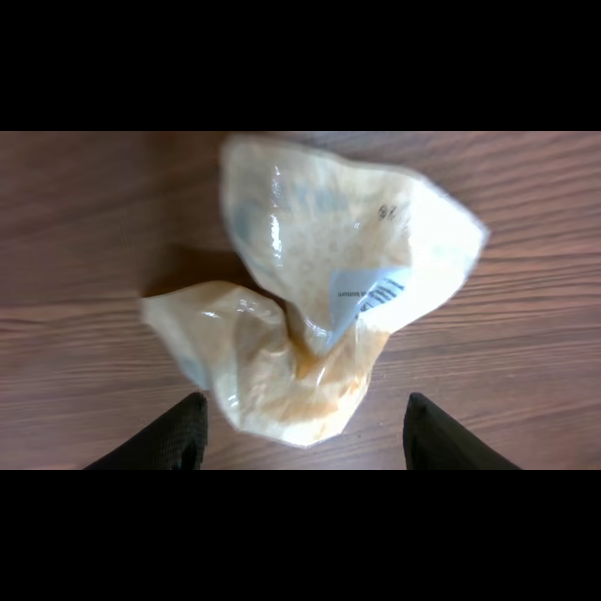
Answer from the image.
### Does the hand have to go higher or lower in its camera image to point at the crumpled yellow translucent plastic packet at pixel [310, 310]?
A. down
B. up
B

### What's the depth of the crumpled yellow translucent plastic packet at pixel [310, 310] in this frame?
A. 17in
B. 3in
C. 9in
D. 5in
D

